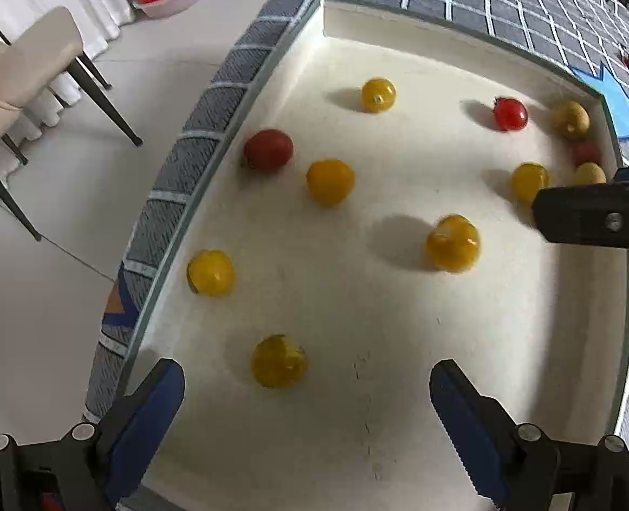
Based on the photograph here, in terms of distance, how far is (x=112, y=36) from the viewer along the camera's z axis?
1062 mm

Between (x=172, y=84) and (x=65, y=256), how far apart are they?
0.640 m

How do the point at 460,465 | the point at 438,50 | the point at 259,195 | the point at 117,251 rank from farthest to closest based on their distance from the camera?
the point at 117,251, the point at 438,50, the point at 259,195, the point at 460,465

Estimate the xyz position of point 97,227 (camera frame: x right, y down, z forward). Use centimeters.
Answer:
(-60.1, -8.3, 78.5)

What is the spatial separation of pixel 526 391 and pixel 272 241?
0.141 meters

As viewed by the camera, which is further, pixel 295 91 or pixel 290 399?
pixel 295 91

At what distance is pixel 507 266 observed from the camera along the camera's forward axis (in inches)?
5.67

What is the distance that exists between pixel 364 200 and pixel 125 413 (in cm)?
13.2

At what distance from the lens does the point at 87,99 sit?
963 millimetres

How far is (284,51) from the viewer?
0.160 metres

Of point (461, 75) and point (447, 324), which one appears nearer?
point (447, 324)

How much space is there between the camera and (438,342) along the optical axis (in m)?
0.135

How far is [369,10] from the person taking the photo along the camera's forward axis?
0.569 ft

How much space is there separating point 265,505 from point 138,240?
5.78 inches

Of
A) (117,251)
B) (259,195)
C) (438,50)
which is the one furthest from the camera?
(117,251)

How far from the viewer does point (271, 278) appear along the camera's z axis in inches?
5.77

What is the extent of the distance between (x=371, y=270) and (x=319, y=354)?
43mm

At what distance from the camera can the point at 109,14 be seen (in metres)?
0.985

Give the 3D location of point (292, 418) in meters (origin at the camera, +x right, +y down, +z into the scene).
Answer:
(-0.009, 0.067, 0.127)

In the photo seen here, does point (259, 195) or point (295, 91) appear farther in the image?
point (295, 91)

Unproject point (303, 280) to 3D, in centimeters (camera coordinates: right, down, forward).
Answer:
(-0.5, 1.1, 14.6)

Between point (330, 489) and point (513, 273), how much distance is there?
13.1 cm

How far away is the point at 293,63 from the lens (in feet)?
0.570
